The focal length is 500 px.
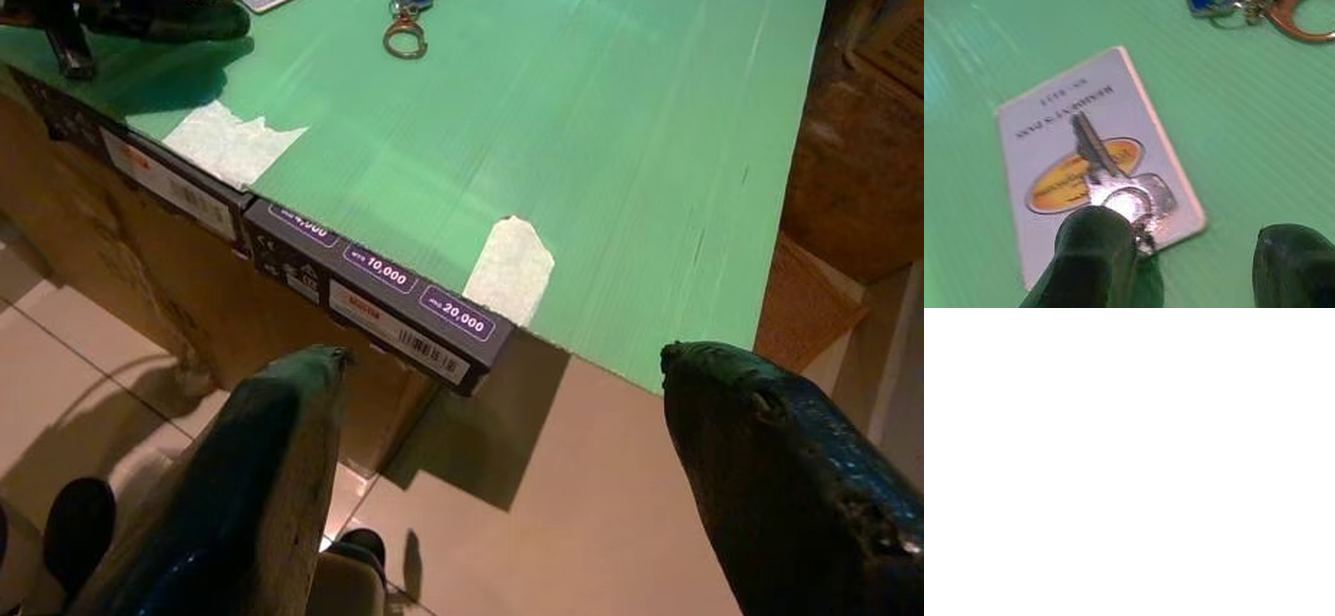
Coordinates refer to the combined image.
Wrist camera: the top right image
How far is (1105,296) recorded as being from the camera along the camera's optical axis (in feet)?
0.235

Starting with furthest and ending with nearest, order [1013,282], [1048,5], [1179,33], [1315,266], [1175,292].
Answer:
1. [1048,5]
2. [1179,33]
3. [1013,282]
4. [1175,292]
5. [1315,266]

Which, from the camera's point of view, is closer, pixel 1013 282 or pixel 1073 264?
pixel 1073 264

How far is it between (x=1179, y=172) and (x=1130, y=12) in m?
0.082

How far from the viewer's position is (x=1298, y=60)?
0.144 metres

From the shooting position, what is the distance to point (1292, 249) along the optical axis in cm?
8.7

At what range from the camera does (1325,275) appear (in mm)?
71

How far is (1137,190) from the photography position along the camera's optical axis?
13.4 cm

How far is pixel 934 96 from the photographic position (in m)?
0.210

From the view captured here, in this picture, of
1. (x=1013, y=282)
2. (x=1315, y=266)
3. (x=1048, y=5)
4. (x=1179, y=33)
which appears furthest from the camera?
(x=1048, y=5)

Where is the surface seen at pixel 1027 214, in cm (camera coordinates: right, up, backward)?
(-3.0, -1.8, -14.5)

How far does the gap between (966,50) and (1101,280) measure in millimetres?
173

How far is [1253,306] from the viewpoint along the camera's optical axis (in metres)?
0.108

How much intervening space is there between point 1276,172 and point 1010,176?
8.1 cm

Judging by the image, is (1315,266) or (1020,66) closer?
(1315,266)

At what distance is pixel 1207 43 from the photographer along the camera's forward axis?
16.3 cm

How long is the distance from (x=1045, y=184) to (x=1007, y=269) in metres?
0.027

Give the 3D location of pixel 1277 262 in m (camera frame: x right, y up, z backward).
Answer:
(0.027, -0.020, -0.088)

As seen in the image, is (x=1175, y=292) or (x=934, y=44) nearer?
(x=1175, y=292)

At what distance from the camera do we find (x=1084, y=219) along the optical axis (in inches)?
4.18

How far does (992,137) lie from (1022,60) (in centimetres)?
3.7

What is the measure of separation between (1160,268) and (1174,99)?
0.056 metres

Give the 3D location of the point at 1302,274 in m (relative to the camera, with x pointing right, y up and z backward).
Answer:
(0.027, -0.019, -0.074)
